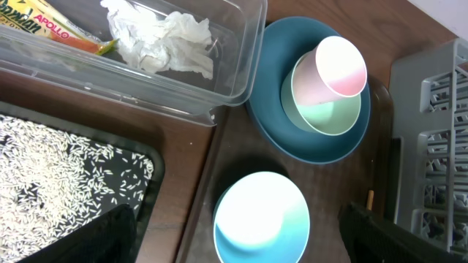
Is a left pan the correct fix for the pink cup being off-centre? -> No
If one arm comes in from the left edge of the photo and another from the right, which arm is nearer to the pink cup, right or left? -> Right
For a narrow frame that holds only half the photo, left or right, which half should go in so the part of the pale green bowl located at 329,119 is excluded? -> Left
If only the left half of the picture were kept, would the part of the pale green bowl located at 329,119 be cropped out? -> Yes
